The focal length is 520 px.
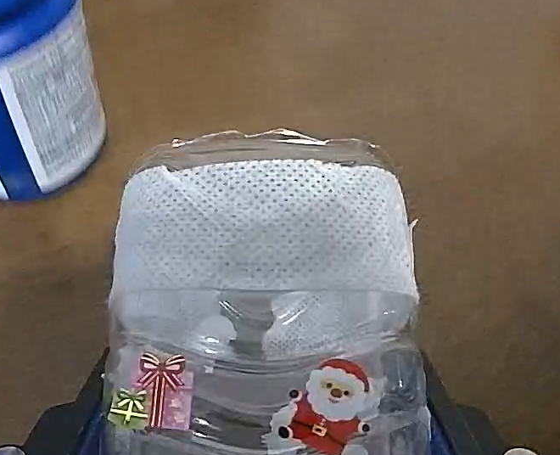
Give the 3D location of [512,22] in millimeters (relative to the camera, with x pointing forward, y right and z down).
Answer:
(291, 149, -129)

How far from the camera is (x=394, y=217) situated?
97 mm

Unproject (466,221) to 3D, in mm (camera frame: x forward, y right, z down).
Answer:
(197, 73, -2)

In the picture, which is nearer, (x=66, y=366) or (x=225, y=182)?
(x=225, y=182)

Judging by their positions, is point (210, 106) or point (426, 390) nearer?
point (426, 390)

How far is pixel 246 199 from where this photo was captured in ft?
0.302

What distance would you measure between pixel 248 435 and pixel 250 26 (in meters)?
0.226

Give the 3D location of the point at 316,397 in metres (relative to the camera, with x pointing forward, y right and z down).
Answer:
(0.082, 0.006, 0.028)

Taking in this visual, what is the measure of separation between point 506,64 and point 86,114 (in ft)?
0.718

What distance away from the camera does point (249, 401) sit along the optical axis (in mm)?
81

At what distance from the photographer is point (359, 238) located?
0.304ft

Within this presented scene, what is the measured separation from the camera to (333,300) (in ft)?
0.289

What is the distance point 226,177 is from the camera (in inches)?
3.66

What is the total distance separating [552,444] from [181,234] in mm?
142

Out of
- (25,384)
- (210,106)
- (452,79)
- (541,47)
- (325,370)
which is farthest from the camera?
(541,47)

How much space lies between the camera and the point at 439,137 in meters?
0.222

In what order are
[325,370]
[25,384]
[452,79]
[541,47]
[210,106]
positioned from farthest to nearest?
[541,47] > [452,79] > [210,106] > [25,384] > [325,370]

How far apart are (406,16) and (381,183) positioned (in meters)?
0.221

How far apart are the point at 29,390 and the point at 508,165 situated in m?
0.209

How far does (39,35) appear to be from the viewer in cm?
13.9

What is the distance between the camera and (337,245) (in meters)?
0.091

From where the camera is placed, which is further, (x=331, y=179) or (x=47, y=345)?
(x=47, y=345)
